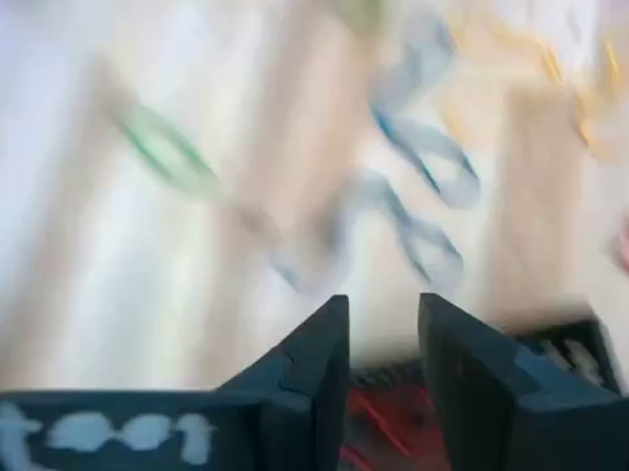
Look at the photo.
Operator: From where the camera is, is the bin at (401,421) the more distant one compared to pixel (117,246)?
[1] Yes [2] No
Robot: [2]
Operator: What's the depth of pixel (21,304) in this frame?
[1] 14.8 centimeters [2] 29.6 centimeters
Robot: [2]
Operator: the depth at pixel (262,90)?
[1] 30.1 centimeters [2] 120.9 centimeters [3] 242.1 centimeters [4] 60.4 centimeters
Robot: [1]
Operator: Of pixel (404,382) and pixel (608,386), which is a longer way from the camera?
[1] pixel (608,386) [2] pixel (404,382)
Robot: [2]
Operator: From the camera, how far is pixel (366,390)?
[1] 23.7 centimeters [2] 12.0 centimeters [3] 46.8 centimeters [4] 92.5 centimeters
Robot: [1]
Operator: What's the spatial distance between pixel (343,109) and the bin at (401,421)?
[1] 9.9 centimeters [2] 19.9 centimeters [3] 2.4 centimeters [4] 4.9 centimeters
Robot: [2]
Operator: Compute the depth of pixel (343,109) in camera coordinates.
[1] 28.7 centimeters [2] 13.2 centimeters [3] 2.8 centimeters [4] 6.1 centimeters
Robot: [1]
